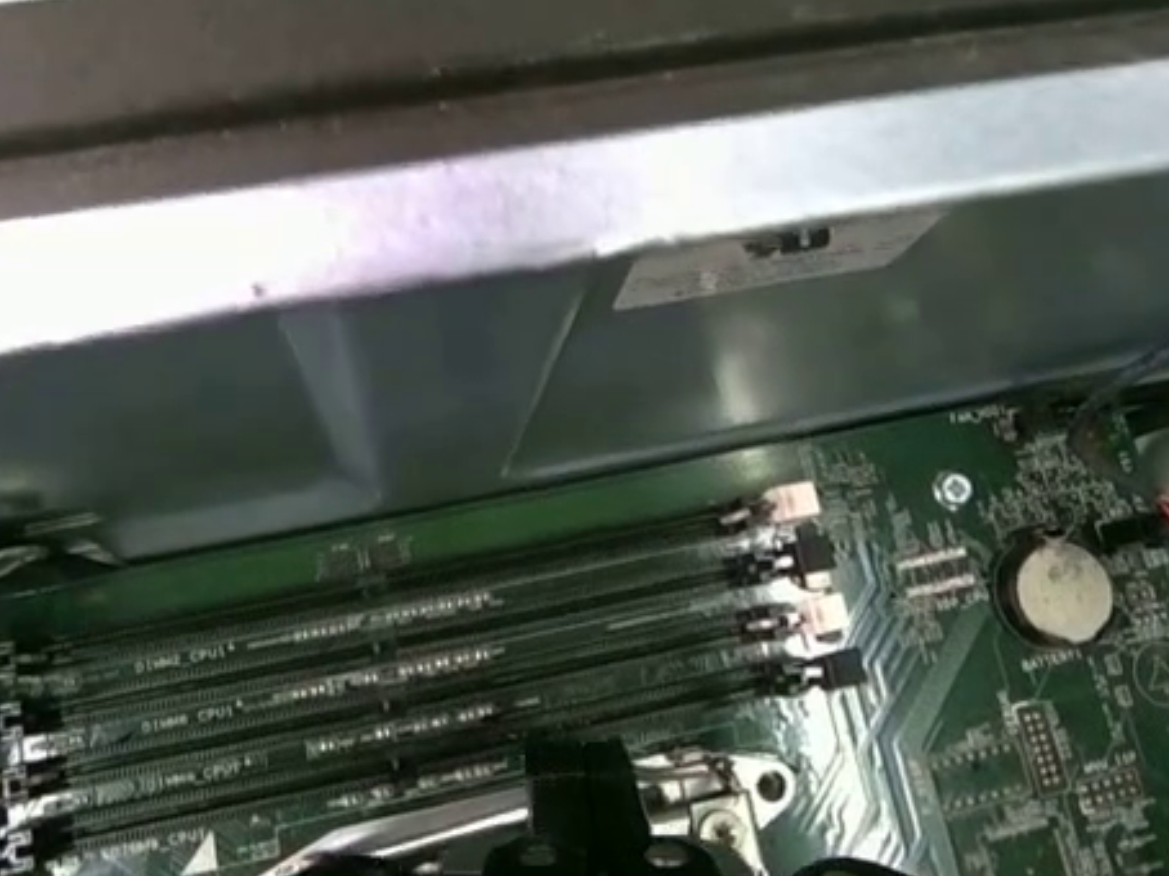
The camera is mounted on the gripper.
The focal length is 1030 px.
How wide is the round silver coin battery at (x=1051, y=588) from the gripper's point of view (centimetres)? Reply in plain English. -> To fit around the round silver coin battery at (x=1051, y=588), the fingers should spread 2.1 cm.
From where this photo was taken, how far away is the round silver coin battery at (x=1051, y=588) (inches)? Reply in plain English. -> The depth of the round silver coin battery at (x=1051, y=588) is 7.8 in.
